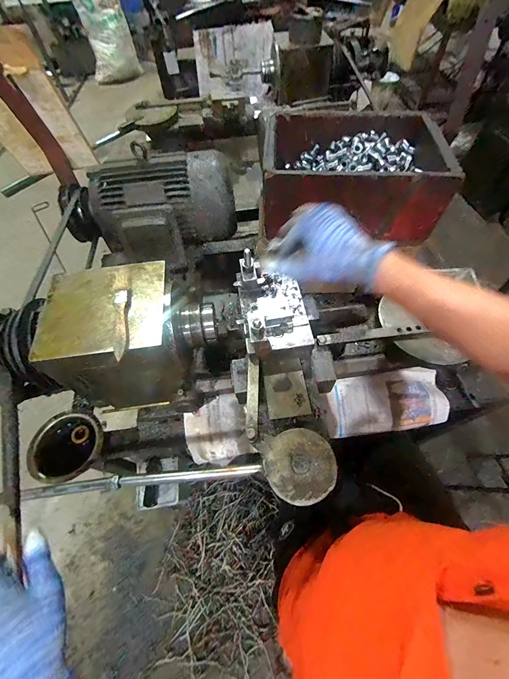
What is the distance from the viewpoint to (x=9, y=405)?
0.434 metres

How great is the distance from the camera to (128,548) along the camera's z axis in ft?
3.671

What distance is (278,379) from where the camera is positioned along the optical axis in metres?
0.499

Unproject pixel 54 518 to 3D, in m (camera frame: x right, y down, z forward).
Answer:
(-0.767, 0.687, 1.123)

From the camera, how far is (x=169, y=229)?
594mm

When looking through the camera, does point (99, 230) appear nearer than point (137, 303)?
No

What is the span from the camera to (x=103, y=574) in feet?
3.546

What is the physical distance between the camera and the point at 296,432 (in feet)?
1.426

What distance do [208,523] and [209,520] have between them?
0.47 inches

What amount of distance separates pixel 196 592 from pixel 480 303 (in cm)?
125.0

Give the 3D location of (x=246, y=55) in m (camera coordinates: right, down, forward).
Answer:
(-0.056, -2.079, 2.141)

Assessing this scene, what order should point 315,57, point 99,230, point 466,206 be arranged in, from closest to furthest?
1. point 99,230
2. point 315,57
3. point 466,206

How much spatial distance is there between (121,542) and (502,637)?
1315 millimetres

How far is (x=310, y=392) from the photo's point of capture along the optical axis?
49.3 cm

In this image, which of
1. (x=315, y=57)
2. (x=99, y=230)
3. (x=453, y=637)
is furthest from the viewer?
(x=315, y=57)

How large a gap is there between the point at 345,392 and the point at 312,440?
0.693 feet

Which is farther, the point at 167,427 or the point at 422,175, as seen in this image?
the point at 167,427

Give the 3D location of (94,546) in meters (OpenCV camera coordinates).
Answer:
(-0.617, 0.799, 1.130)

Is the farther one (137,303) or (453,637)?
(137,303)

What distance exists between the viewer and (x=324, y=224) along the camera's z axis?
0.314 meters

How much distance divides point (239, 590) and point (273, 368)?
3.105ft

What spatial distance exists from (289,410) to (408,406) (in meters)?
0.293

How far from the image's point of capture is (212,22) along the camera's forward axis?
202.2 cm
